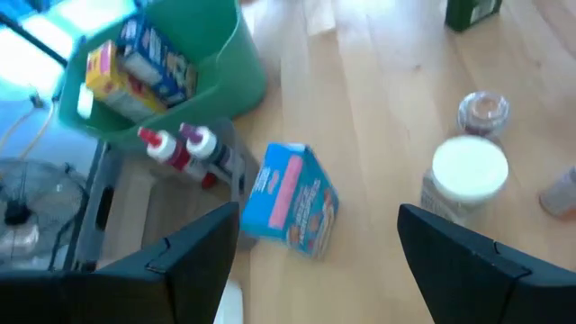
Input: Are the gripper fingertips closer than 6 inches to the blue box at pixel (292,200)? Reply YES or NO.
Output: YES
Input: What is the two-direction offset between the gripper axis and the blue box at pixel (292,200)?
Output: left by 0.3 inches and down by 1.7 inches
